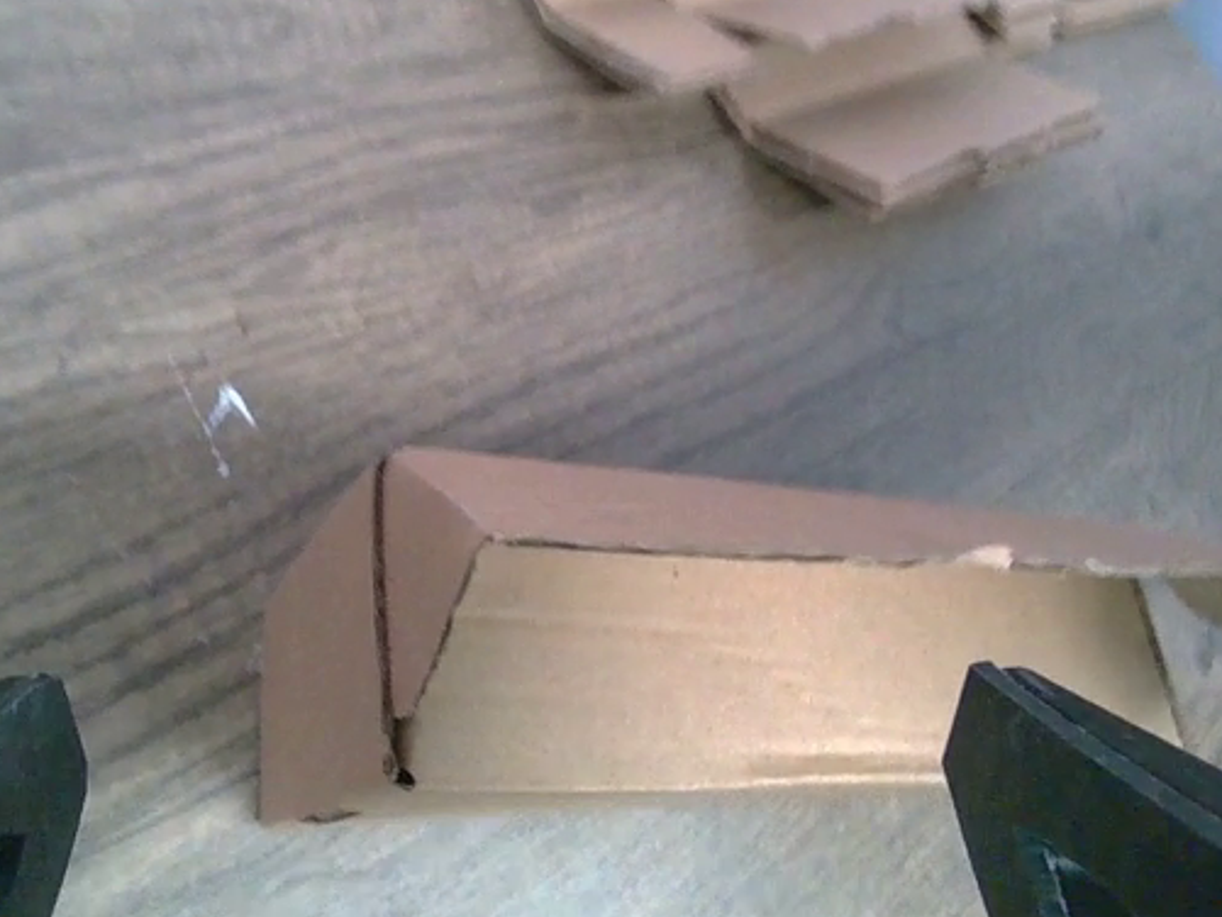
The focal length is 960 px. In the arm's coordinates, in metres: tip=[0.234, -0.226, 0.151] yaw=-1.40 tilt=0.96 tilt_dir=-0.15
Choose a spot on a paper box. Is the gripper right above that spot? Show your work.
Paper box: pixel (508, 630)
Spot straight below the gripper: (364, 770)
Offset right in the picture ~ 0.019 m
Offset up in the picture ~ 0.020 m
Picture right, in the arm's axes = (cos(yaw), sin(yaw)) = (cos(-1.40), sin(-1.40)) = (0.170, -0.985)
Picture up, in the arm's axes = (-sin(yaw), cos(yaw)) = (0.985, 0.170)
Move = offset right * picture right + offset up * picture up = 0.019 * (0.170, -0.985) + 0.020 * (0.985, 0.170) = (0.023, -0.015) m
Goal = tip + move = (0.234, -0.226) + (0.023, -0.015) = (0.257, -0.241) m
Distance to move = sqrt(0.023**2 + (-0.015)**2) = 0.027 m
Lined up (within 0.02 m)? 0.027 >= 0.02, so no
